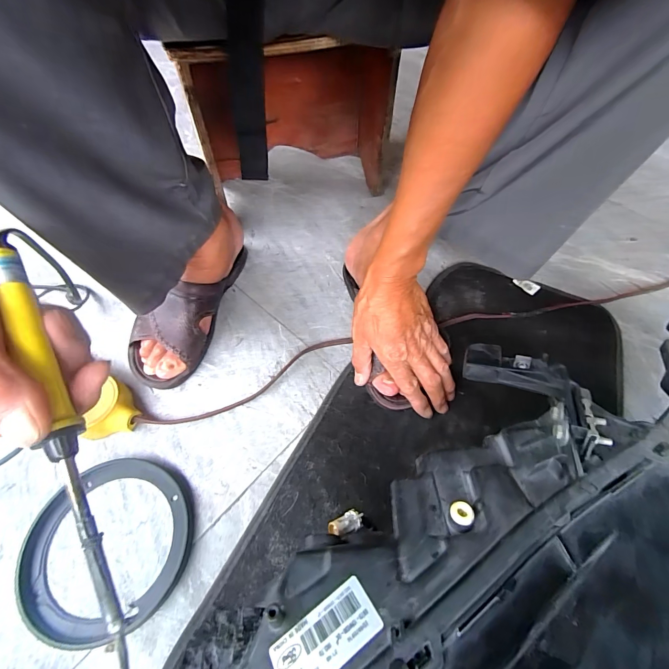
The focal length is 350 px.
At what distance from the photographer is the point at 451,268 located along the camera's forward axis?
54.2 cm

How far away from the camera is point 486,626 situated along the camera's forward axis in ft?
0.577

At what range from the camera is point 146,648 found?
1.037 ft

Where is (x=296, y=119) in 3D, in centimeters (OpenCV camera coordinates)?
(-6.1, -34.6, 56.9)

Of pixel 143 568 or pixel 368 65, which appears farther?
pixel 368 65

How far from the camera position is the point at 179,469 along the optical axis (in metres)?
0.396

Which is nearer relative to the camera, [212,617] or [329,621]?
[329,621]

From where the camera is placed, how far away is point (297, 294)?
1.739 feet

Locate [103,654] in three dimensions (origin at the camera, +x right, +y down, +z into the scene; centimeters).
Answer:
(-20.5, 28.4, 31.3)

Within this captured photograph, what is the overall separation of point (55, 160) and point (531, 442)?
0.377 metres

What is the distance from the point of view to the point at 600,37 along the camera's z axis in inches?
9.50

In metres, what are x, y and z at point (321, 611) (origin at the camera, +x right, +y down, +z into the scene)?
(-0.007, 0.160, 0.203)

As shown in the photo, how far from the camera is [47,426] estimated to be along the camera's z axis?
0.168 metres

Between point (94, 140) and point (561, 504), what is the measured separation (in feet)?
1.261

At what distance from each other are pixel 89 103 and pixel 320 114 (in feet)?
1.431

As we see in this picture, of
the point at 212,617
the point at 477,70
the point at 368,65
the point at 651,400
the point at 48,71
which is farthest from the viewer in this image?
the point at 368,65

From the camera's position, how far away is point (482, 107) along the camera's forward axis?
0.264 meters

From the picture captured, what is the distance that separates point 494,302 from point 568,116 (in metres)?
0.262

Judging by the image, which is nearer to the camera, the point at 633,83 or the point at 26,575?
the point at 633,83

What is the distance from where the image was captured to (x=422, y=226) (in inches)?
13.38

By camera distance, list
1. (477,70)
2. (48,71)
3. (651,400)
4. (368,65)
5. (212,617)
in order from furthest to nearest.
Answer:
(368,65) > (651,400) > (477,70) > (212,617) > (48,71)

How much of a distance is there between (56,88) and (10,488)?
1.321 feet

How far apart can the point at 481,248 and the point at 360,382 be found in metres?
0.206
